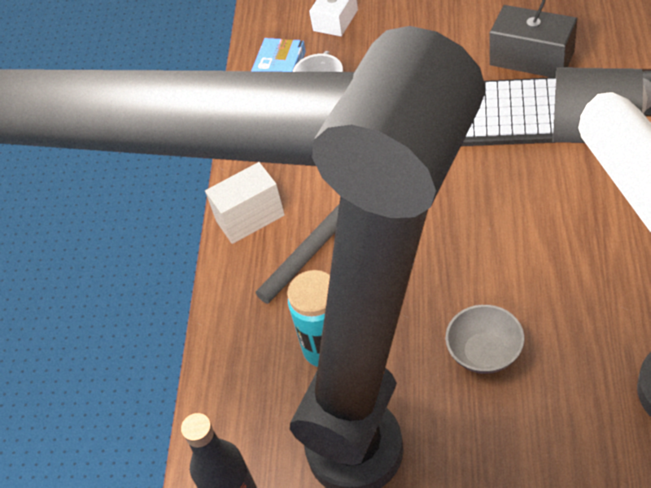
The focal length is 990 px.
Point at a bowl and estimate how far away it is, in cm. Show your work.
Pixel: (484, 338)
Opposite edges: (446, 339), (523, 339)
Size in the image = 523 − 446 = 77 px
Real size ≈ 9.8 cm
Distance from the camera = focal length × real size ÷ size in the image = 990 × 9.8 ÷ 77 = 126.0 cm
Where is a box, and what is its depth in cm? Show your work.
Pixel: (279, 55)
Opposite edges: (258, 54), (303, 54)
Size in the image = 303 − 258 = 45 px
Real size ≈ 7.6 cm
Distance from the camera = focal length × real size ÷ size in the image = 990 × 7.6 ÷ 45 = 167.2 cm
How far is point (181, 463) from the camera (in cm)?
124.7
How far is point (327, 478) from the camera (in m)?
1.172
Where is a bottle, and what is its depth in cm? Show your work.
Pixel: (214, 457)
Opposite edges: (189, 468), (234, 445)
Size in the image = √((234 − 189)² + (468 − 445)²) = 51 px
Real size ≈ 5.4 cm
Distance from the camera = focal length × real size ÷ size in the image = 990 × 5.4 ÷ 51 = 104.8 cm
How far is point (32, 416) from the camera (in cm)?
215.7
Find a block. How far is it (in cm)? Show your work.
Pixel: (245, 202)
Opposite edges: (216, 218), (276, 186)
Size in the image = √((276 − 216)² + (218 − 186)²) = 68 px
Real size ≈ 9.9 cm
Distance from the camera = focal length × real size ÷ size in the image = 990 × 9.9 ÷ 68 = 144.1 cm
